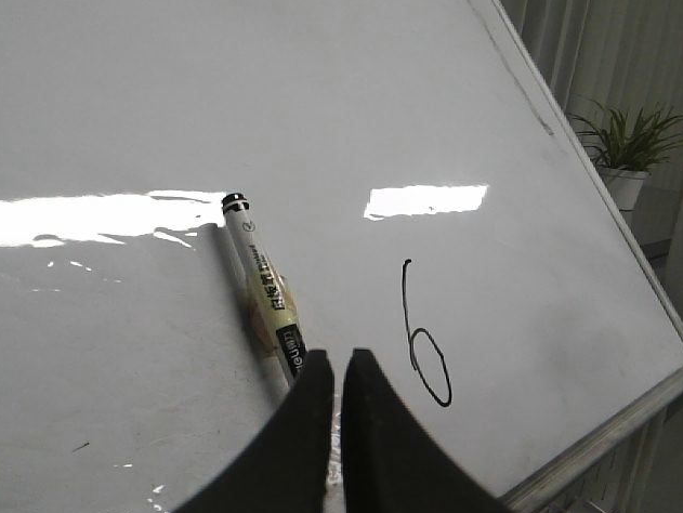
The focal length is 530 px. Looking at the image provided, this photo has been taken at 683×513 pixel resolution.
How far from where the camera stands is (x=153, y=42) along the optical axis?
1.117 feet

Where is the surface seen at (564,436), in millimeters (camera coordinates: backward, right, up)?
(-416, 170, -137)

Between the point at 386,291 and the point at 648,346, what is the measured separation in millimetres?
350

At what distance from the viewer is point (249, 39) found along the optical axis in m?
0.397

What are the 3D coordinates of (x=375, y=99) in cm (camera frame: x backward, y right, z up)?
(-46.1, 2.9, 13.8)

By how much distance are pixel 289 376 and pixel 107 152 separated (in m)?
0.155

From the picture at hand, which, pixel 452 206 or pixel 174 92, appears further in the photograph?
pixel 452 206

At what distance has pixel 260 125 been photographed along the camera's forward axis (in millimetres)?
366

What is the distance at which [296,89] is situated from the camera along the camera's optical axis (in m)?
0.404

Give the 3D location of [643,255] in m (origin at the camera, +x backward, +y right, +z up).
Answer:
(-0.648, 0.363, 0.001)

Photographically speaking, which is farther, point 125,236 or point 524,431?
point 524,431

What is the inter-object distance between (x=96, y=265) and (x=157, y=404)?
7.3 cm

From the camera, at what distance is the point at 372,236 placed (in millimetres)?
385

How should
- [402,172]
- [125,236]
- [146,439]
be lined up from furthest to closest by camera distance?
[402,172], [125,236], [146,439]

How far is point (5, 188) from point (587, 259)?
51.9cm

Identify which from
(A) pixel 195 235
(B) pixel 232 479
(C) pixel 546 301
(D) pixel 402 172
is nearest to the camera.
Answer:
(B) pixel 232 479

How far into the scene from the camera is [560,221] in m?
0.564

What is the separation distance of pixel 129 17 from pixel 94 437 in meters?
0.254

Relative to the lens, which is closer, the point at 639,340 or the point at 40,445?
the point at 40,445

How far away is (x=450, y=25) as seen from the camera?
2.028ft

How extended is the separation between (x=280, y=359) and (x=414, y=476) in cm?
21.2

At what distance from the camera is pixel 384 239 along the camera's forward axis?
1.284 ft

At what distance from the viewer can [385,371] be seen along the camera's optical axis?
33.8cm
